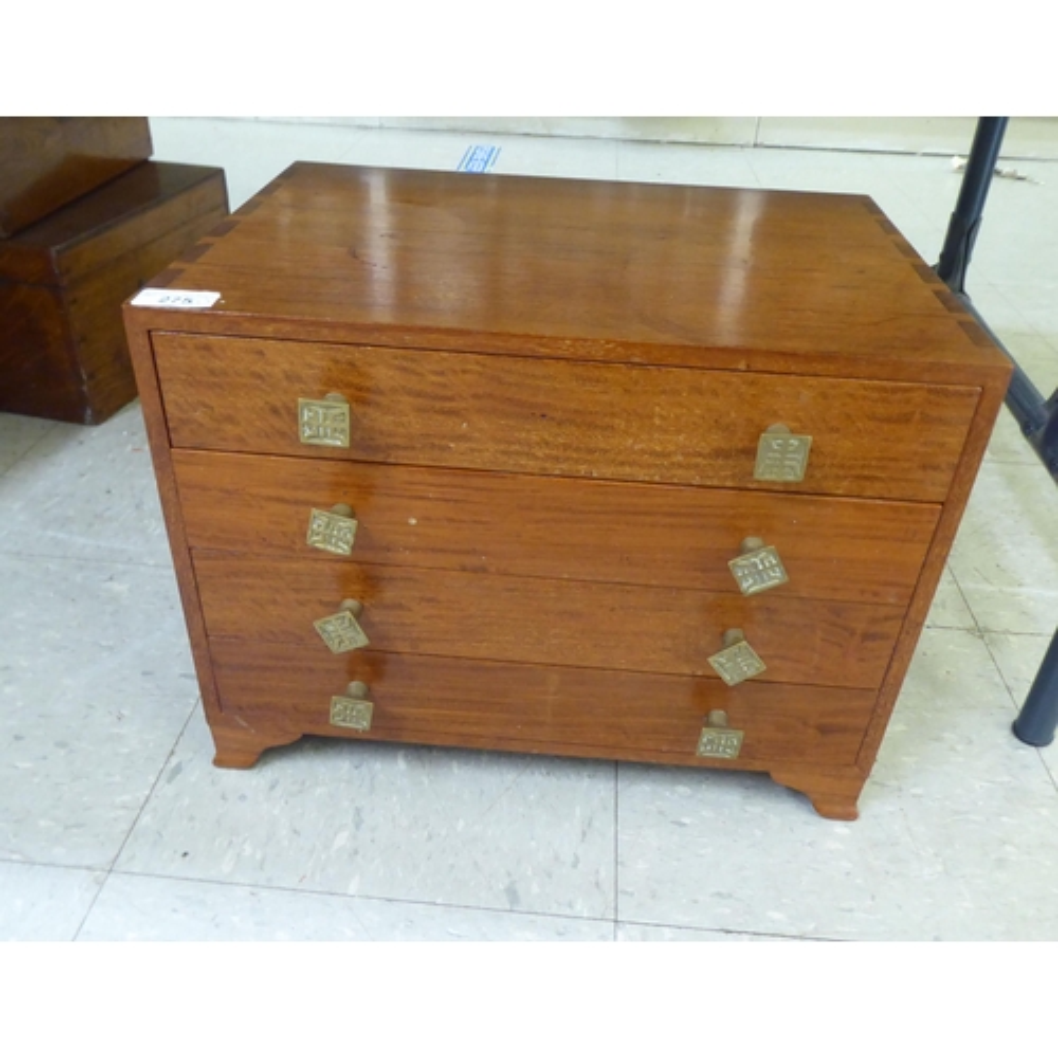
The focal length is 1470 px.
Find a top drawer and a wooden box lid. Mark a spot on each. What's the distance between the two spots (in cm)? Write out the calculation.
Top drawer: at (561, 415), depth ≈ 76.0 cm
Wooden box lid: at (580, 271), depth ≈ 81.3 cm
Gap across the image ≈ 8.5 cm
Depth gap = 81.3 − 76.0 = 5.3 cm
Total distance = √(gap across the image² + depth gap²) = √(8.5² + 5.3²) = 10.0 cm
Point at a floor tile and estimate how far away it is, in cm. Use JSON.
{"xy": [303, 917], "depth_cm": 83.0}
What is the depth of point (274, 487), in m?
0.80
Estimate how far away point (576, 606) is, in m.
0.83
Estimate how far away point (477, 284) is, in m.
0.79
